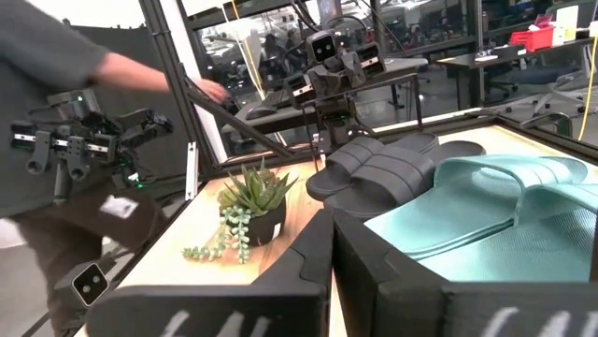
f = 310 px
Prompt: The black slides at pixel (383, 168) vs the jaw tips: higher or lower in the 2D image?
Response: higher

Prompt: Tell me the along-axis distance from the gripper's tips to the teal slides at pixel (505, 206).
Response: 16.4 centimeters

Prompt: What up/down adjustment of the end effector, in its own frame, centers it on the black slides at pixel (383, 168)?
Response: down 7.5 centimeters

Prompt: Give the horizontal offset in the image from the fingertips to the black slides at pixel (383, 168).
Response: right 8.5 centimeters

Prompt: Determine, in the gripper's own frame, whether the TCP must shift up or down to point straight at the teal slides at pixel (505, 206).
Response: down

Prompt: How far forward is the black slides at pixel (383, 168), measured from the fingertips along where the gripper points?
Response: 25.4 centimeters

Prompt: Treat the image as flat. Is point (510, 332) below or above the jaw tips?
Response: below

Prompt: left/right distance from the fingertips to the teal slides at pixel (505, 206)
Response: right 18.2 centimeters

